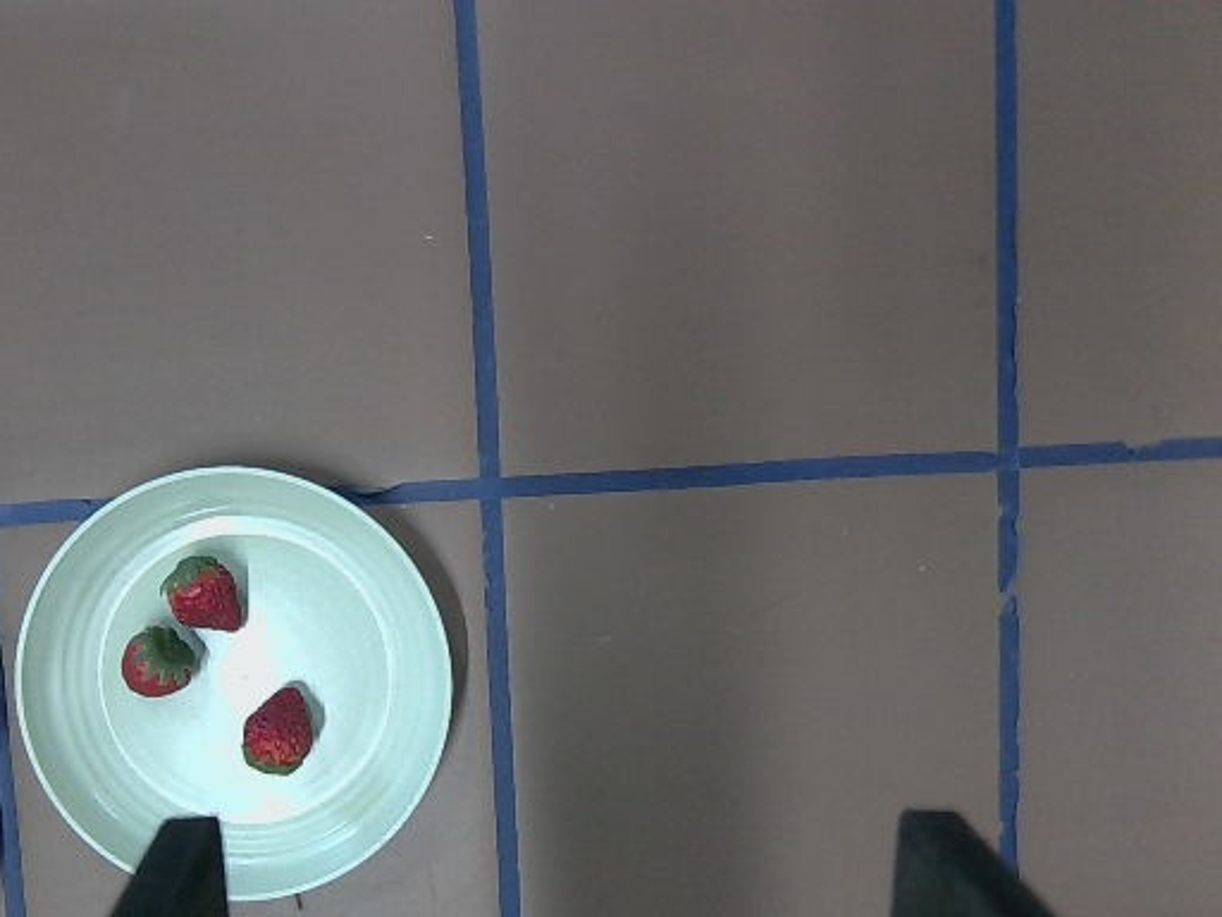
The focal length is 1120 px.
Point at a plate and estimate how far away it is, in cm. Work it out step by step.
Pixel: (79, 717)
Opposite edges: (25, 619), (447, 742)
Apparent span = sqrt((447 - 25)^2 + (742 - 619)^2) = 440 px
Real span ≈ 19.7 cm
Distance = focal length * real span / apparent span = 1120 * 19.7 / 440 = 50.1 cm
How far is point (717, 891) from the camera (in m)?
0.53
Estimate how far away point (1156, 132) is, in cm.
49.6
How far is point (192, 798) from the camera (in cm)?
52.2
